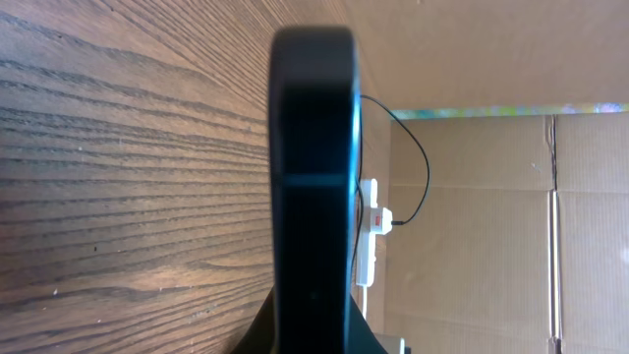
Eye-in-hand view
Input: please estimate depth for the point at (109, 249)
Tell me briefly.
Output: Around 5.8 inches.
Input: Which sits further from the lens, the point at (411, 80) or the point at (112, 218)? Answer in a sentence.
Output: The farther one is the point at (411, 80).
Input: Nearer to camera: the point at (516, 203), or the point at (124, 38)? Tell me briefly.
Output: Closer: the point at (124, 38)
Input: What depth does the camera see the point at (59, 265) at? Tell me briefly.
Output: Somewhere near 5.0 inches.
Input: If I'm looking through this camera, how far away is the point at (452, 35)? Answer in a sentence.
Output: That's 22.6 inches.
Input: How distant is the point at (516, 203) from the point at (59, 265)? Tell me briefly.
Output: About 39.2 inches apart.
Input: Distance from the point at (452, 35) to the point at (109, 249)? Tell me briefly.
Output: Roughly 24.5 inches in a straight line.
